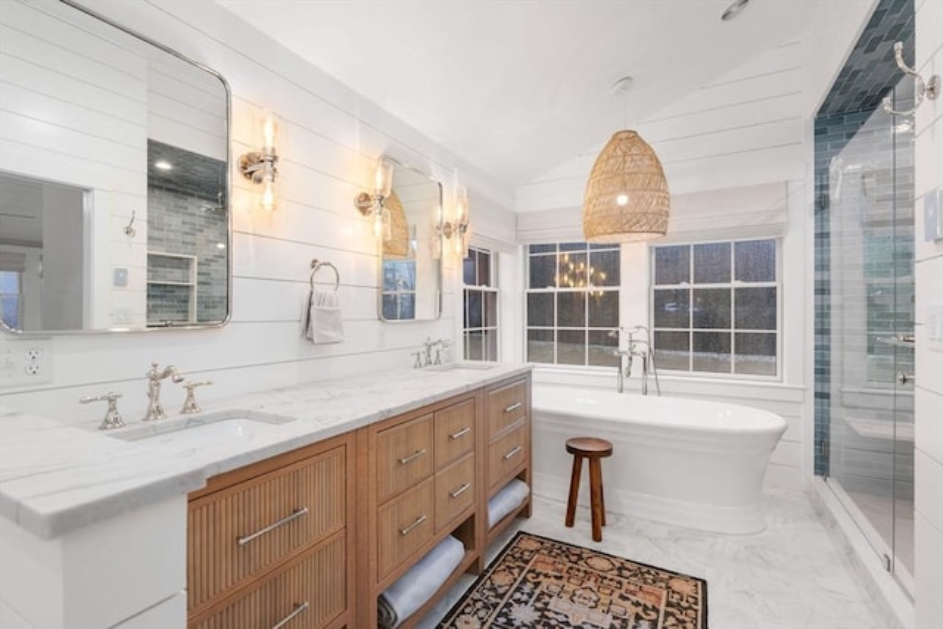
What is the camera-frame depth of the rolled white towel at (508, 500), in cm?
258.4
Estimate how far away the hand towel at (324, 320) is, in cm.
208.4
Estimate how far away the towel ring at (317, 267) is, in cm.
215.8
